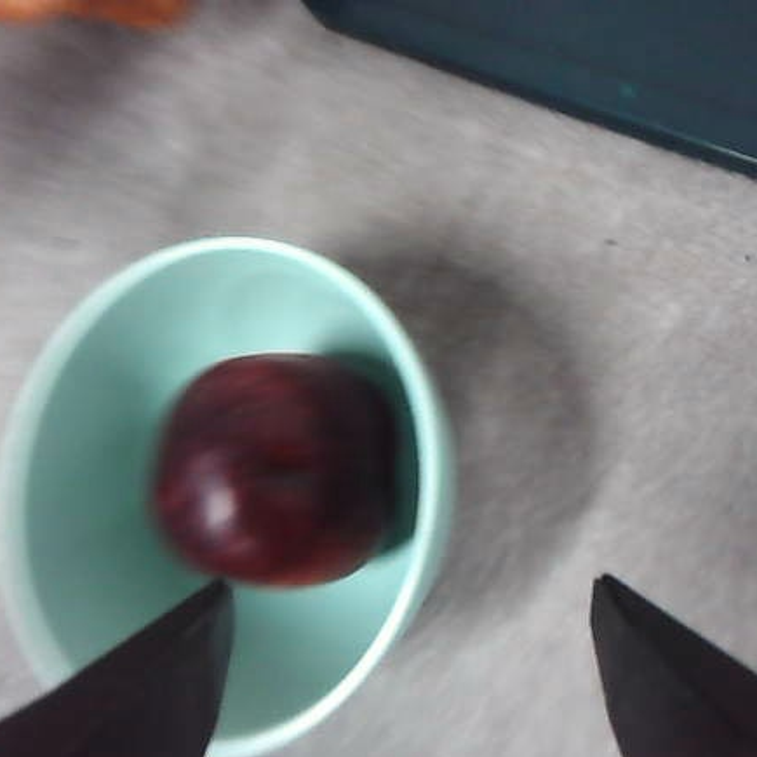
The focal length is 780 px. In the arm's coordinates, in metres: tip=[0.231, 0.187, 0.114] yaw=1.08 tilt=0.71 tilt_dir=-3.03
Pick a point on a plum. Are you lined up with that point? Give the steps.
Plum: at (282, 467)
Where the gripper would land if it went straight down: (562, 593)
Gap right in the picture ≈ -0.045 m
Gap up in the picture ≈ 0.027 m
Picture right, in the arm's axes = (cos(yaw), sin(yaw)) = (cos(1.08), sin(1.08)) = (0.471, 0.882)
Picture up, in the arm's axes = (-sin(yaw), cos(yaw)) = (-0.882, 0.471)
Move = gap right × picture right + gap up × picture up = -0.045 × (0.471, 0.882) + 0.027 × (-0.882, 0.471) = (-0.045, -0.027) m
Goal = tip + move = (0.231, 0.187) + (-0.045, -0.027) = (0.186, 0.160) m
Distance to move = √((-0.045)² + (-0.027)²) = 0.052 m
Lined up (within 0.02 m)? 0.052 ≥ 0.02, so no
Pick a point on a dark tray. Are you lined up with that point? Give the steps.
Dark tray: at (710, 70)
Where the gripper would land if it went straight down: (562, 593)
Gap right in the picture ≈ 0.045 m
Gap up in the picture ≈ 0.133 m
Picture right, in the arm's axes = (cos(yaw), sin(yaw)) = (cos(1.08), sin(1.08)) = (0.471, 0.882)
Picture up, in the arm's axes = (-sin(yaw), cos(yaw)) = (-0.882, 0.471)
Move = gap right × picture right + gap up × picture up = 0.045 × (0.471, 0.882) + 0.133 × (-0.882, 0.471) = (-0.096, 0.102) m
Goal = tip + move = (0.231, 0.187) + (-0.096, 0.102) = (0.135, 0.289) m
Distance to move = √((-0.096)² + 0.102²) = 0.140 m
Lined up (within 0.02 m)? 0.140 ≥ 0.02, so no
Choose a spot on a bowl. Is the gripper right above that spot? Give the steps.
Bowl: at (72, 444)
Where the gripper would land if it went straight down: (562, 593)
Gap right in the picture ≈ -0.109 m
Gap up in the picture ≈ 0.036 m
Picture right, in the arm's axes = (cos(yaw), sin(yaw)) = (cos(1.08), sin(1.08)) = (0.471, 0.882)
Picture up, in the arm's axes = (-sin(yaw), cos(yaw)) = (-0.882, 0.471)
Move = gap right × picture right + gap up × picture up = -0.109 × (0.471, 0.882) + 0.036 × (-0.882, 0.471) = (-0.083, -0.079) m
Goal = tip + move = (0.231, 0.187) + (-0.083, -0.079) = (0.148, 0.108) m
Distance to move = √((-0.083)² + (-0.079)²) = 0.115 m
Lined up (within 0.02 m)? 0.115 ≥ 0.02, so no
